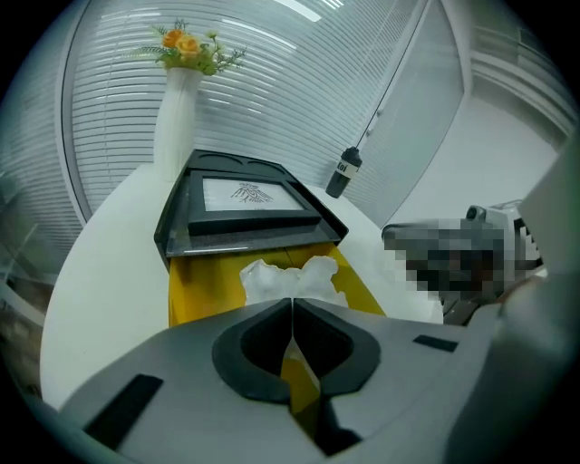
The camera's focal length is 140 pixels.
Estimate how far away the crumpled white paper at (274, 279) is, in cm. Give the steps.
True span ≈ 8.7 cm
Edges: (240, 279), (331, 281)
Apparent span = √((331 − 240)² + (281 − 279)²) = 91 px
Distance = focal length × true span ÷ apparent span = 140 × 8.7 ÷ 91 = 13.4 cm
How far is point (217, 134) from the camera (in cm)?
32.0
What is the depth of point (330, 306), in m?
0.091
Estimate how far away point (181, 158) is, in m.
0.222
